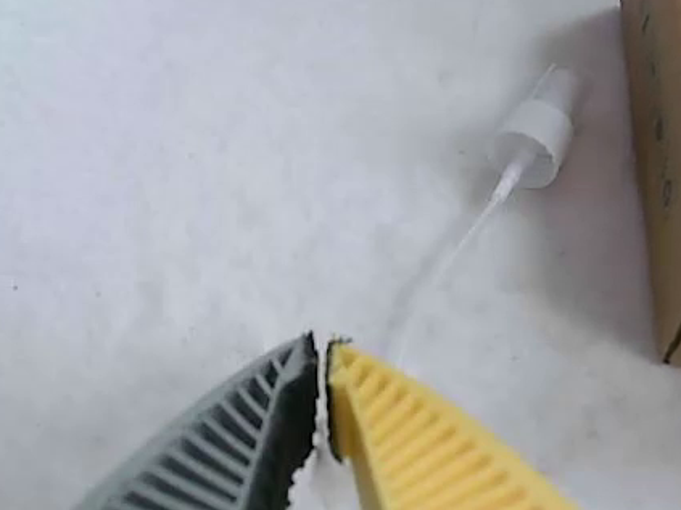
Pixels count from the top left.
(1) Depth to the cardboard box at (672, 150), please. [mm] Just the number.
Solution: 192
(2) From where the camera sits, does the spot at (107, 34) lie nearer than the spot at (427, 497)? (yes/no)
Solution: No
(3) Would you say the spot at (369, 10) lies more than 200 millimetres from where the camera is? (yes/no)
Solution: Yes
